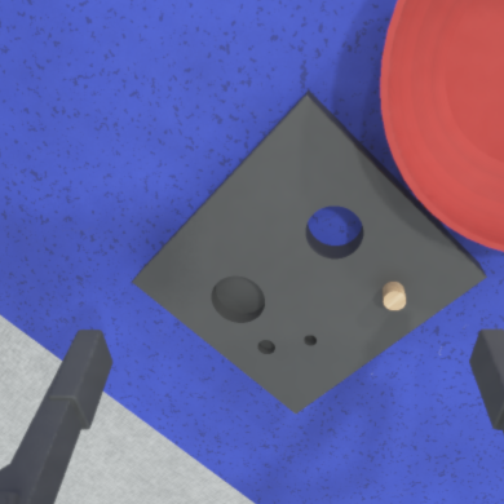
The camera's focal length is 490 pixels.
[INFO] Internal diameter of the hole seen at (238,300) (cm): 2
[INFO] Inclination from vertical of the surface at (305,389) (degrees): 90
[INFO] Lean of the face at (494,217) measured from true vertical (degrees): 36
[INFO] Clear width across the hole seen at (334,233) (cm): 2
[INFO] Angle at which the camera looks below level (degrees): 62
